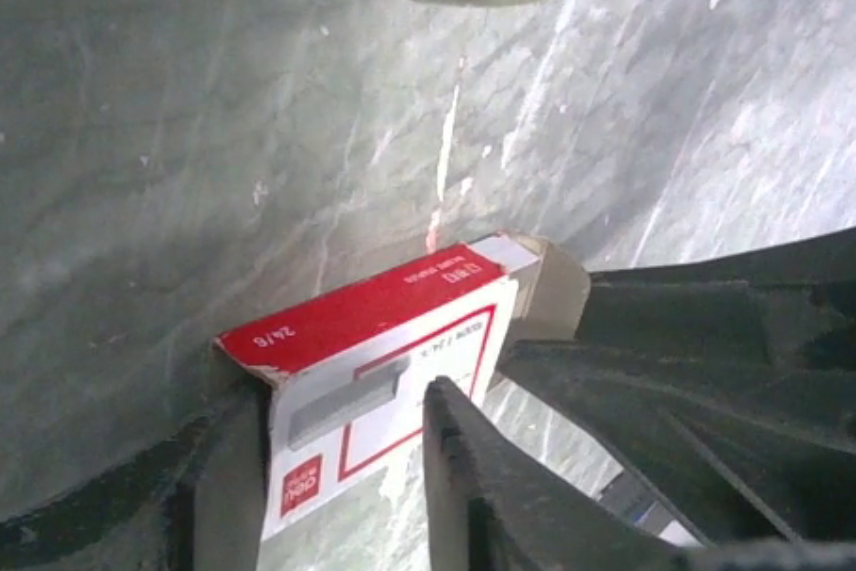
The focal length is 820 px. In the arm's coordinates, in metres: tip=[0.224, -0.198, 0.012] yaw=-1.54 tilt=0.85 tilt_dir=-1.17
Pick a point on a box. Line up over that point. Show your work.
Box: at (345, 353)
Spot straight below the gripper: (341, 386)
Gap right in the picture ≈ -0.002 m
Gap up in the picture ≈ 0.010 m
Picture right, in the arm's axes = (cos(yaw), sin(yaw)) = (cos(-1.54), sin(-1.54)) = (0.031, -1.000)
Picture up, in the arm's axes = (-sin(yaw), cos(yaw)) = (1.000, 0.031)
Move = gap right × picture right + gap up × picture up = -0.002 × (0.031, -1.000) + 0.010 × (1.000, 0.031) = (0.010, 0.002) m
Target = tip + move = (0.224, -0.198) + (0.010, 0.002) = (0.234, -0.196) m
Distance to move = √(0.010² + 0.002²) = 0.010 m
Lined up already (within 0.02 m)? 0.010 < 0.02, so yes
